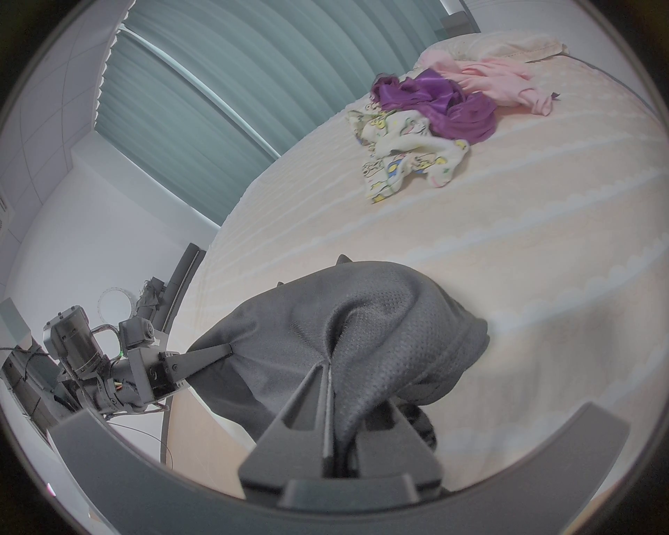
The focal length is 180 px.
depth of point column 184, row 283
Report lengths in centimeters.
185.8
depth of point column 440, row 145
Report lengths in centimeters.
16.3
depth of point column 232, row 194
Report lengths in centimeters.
187.8
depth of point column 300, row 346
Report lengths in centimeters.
12.7
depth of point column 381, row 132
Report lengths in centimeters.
23.6
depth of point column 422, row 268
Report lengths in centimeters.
15.5
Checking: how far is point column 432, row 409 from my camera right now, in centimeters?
9.3
